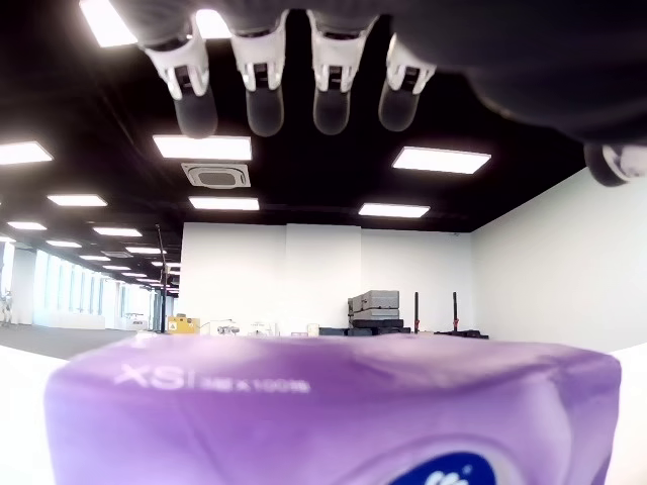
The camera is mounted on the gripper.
(1) Distance of the pack at (334, 414) relative to the point at (268, 384) (centimeters)? Just the number.
Solution: 1
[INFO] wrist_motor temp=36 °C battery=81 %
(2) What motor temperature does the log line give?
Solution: 36 °C
(3) How far is the point at (296, 381) from where the picture was taken (centimeters)? Just the number.
Solution: 6
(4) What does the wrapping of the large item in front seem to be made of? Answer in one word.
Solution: Plastic
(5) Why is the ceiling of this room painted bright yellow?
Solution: The ceiling is actually black, not yellow.
(6) What is the distance between the camera and the pack at (334, 414) (centimeters)? Just the number.
Solution: 6
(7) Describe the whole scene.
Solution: A purple package sits on a white surface close to the camera, with dark-tipped robot fingers hanging at the top of the view. Behind it is a large room with white walls, a black ceiling and bright rectangular light panels. Stacked grey and black cases and other equipment stand near the far wall, and there are windows on the left.
